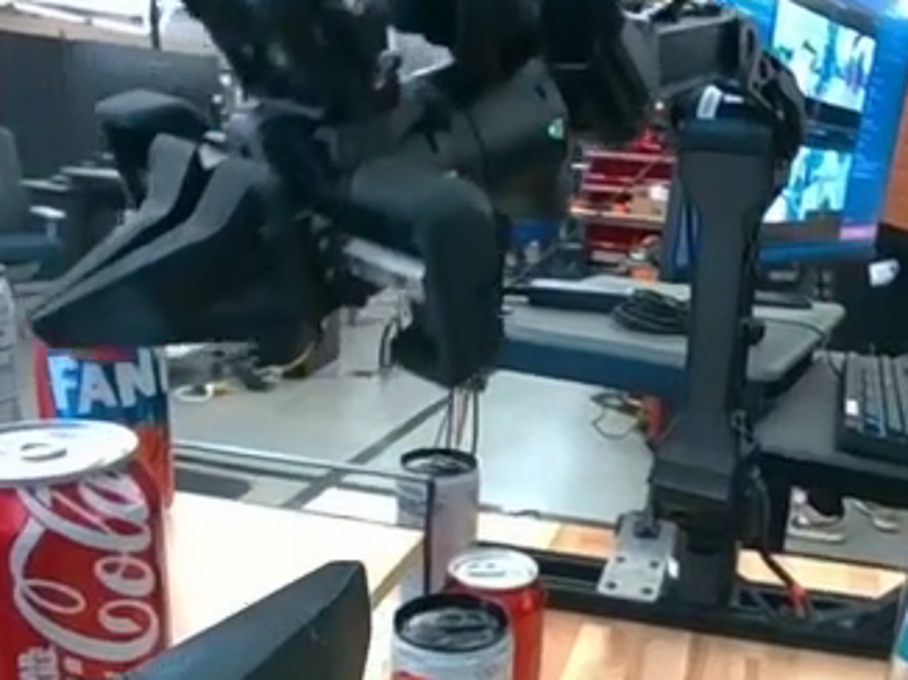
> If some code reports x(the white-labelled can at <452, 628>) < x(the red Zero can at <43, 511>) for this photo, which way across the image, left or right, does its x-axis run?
left
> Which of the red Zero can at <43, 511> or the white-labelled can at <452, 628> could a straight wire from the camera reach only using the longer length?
the white-labelled can
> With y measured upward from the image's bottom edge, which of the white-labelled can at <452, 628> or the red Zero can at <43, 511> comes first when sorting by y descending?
the red Zero can
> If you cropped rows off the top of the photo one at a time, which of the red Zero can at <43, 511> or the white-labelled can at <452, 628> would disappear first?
the red Zero can
